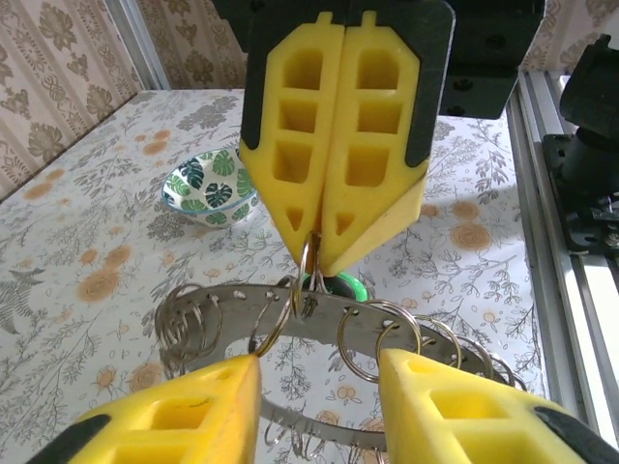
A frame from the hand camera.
Using only one horizontal arrow key, which one, right or left, walks a crosshair from the green key at (340, 286) onto the flat grey strip at (242, 304)? Answer: Left
Which side should I shove the curved metal strip at (426, 333) from, right or left, so it slides out of the frame across the more distant side edge? Answer: Right
Suppose a detector swapped the horizontal pixel positions of the flat grey strip at (242, 304) and the green key at (340, 286), with x growing rightward. Would the x-value it gives the flat grey strip at (242, 304) be too small or too large? Answer: Too large
Does the curved metal strip at (426, 333) come before or after the image centre in a left-to-right scan? Answer: After
